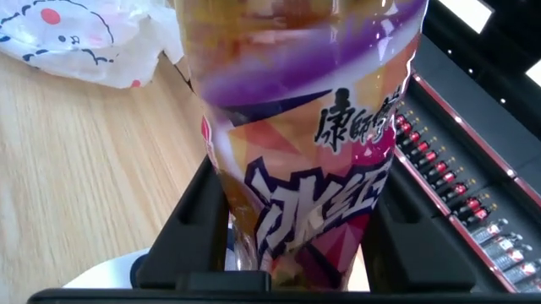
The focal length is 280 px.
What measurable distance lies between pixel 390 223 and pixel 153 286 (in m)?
0.064

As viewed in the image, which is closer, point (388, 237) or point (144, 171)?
point (388, 237)

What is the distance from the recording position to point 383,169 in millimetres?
72

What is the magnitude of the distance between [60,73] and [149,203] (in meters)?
0.138

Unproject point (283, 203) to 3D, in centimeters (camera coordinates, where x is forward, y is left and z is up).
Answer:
(7.2, -0.4, -1.3)

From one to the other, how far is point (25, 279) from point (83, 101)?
16.7cm

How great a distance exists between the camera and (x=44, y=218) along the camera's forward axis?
0.164 m

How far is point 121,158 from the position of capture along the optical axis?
248 mm

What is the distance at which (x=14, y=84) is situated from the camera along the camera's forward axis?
0.204m

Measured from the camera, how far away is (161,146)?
0.312m

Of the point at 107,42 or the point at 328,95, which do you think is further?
the point at 107,42

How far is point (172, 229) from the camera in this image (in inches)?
3.04

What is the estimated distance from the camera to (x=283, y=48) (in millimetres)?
52

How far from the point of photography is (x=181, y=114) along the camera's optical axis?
0.405 metres

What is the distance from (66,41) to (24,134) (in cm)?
8.6

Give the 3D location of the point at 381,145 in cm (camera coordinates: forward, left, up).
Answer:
(6.8, -2.8, 0.2)

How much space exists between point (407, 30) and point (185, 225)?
2.88 inches

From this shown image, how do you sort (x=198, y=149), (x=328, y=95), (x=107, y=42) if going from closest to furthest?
(x=328, y=95) < (x=107, y=42) < (x=198, y=149)

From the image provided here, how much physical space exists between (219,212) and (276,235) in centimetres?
1.9

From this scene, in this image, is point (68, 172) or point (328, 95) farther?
point (68, 172)

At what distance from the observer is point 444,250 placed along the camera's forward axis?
0.230ft

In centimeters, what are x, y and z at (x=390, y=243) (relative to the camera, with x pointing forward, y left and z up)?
(7.3, -3.2, -2.5)

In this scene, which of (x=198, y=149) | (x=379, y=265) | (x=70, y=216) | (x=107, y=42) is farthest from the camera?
(x=198, y=149)
